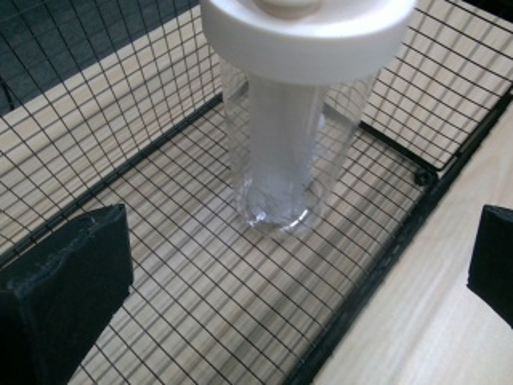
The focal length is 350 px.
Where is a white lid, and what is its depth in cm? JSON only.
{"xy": [327, 47], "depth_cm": 11.4}
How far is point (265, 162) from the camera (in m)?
0.183
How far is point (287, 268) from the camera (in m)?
0.260
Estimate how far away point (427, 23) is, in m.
0.419
